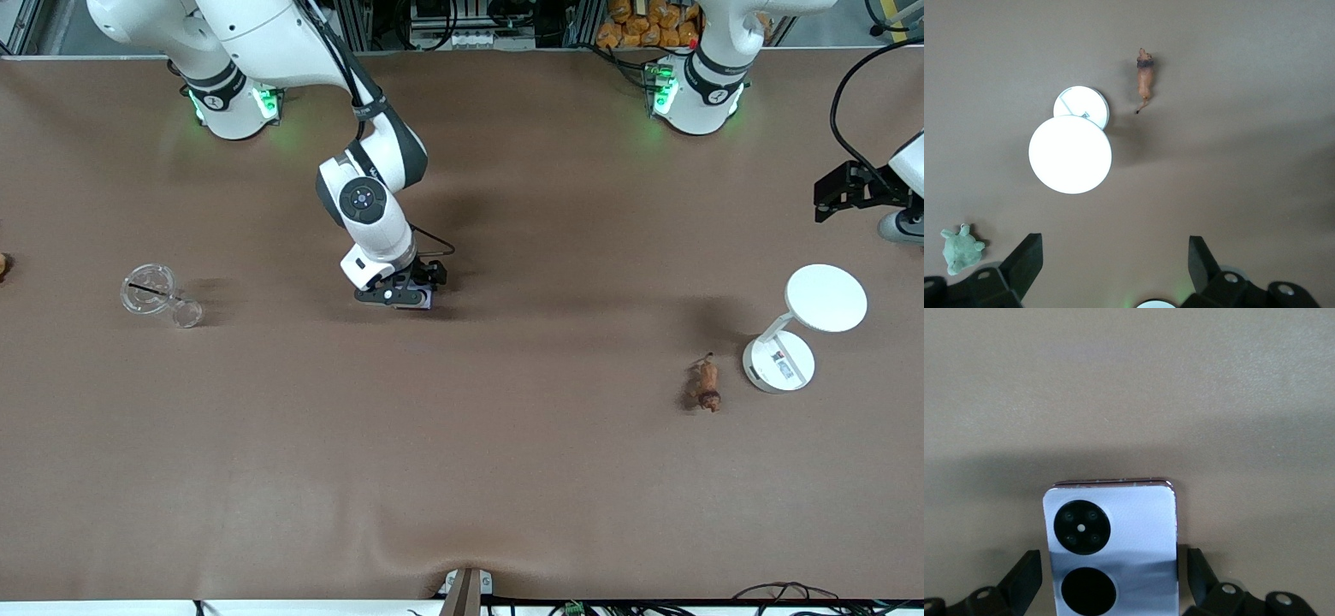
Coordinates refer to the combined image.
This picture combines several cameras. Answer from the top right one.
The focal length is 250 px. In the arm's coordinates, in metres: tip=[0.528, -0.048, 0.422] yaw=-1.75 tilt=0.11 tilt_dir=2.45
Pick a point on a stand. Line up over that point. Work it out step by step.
Stand: at (1070, 154)
Going straight down, the gripper lands at: (1137, 149)
Offset right in the picture ≈ -0.088 m
Offset up in the picture ≈ 0.031 m, ignoring height (the point only appears below the landing spot because of the viewpoint)
Picture right, in the arm's axes = (cos(yaw), sin(yaw)) = (cos(-1.75), sin(-1.75)) = (-0.178, -0.984)
Picture up, in the arm's axes = (-sin(yaw), cos(yaw)) = (0.984, -0.178)
Move = offset right × picture right + offset up × picture up = -0.088 × (-0.178, -0.984) + 0.031 × (0.984, -0.178) = (0.046, 0.081) m
Goal = tip + move = (0.528, -0.048) + (0.046, 0.081) = (0.574, 0.033) m
Distance to move = √(0.046² + 0.081²) = 0.093 m
Lined up before the move (within 0.02 m)? 0.093 ≥ 0.02, so no
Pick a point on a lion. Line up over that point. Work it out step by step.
Lion: at (1145, 77)
Going straight down, the gripper lands at: (1137, 149)
Offset right in the picture ≈ 0.020 m
Offset up in the picture ≈ 0.155 m
Picture right, in the arm's axes = (cos(yaw), sin(yaw)) = (cos(-1.75), sin(-1.75)) = (-0.178, -0.984)
Picture up, in the arm's axes = (-sin(yaw), cos(yaw)) = (0.984, -0.178)
Move = offset right × picture right + offset up × picture up = 0.020 × (-0.178, -0.984) + 0.155 × (0.984, -0.178) = (0.149, -0.047) m
Goal = tip + move = (0.528, -0.048) + (0.149, -0.047) = (0.677, -0.095) m
Distance to move = √(0.149² + (-0.047)²) = 0.156 m
Lined up before the move (within 0.02 m)? 0.156 ≥ 0.02, so no
